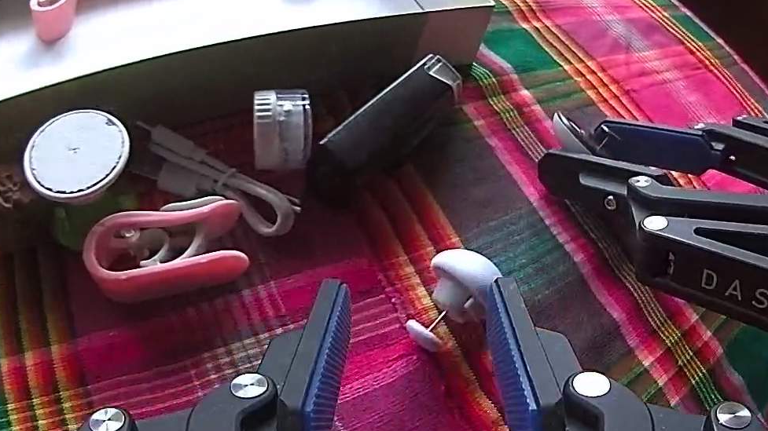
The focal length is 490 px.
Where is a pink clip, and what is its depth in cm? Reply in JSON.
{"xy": [56, 1], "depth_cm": 18.1}
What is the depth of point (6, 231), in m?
0.11
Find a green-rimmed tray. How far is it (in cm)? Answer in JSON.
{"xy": [229, 64], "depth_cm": 15.5}
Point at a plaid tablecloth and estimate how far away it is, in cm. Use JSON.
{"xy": [575, 13], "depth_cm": 29.5}
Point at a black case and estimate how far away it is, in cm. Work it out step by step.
Position in the image: (386, 127)
Edge pixels: (363, 106), (404, 157)
Size in pixels = √((404 - 363)² + (157 - 106)²) = 65 px
True size ≈ 2.2 cm
Depth = focal length · true size / size in pixels = 490 · 2.2 / 65 = 16.6 cm
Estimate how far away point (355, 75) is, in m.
0.19
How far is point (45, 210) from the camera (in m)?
0.12
